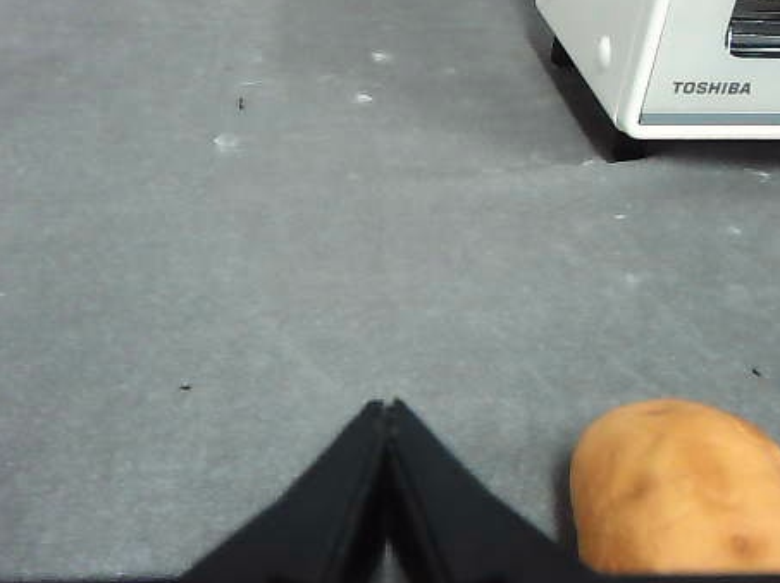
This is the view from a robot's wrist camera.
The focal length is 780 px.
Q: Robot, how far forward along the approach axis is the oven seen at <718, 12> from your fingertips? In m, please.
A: 0.290 meters more.
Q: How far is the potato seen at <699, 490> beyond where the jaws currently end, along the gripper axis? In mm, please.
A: Still 50 millimeters.
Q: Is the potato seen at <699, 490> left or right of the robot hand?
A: I'm going with right.
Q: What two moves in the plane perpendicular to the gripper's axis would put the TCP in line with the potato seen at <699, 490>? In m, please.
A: Move 0.073 meters right and 0.043 meters down.
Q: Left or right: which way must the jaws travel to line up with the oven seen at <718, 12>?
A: The answer is right.
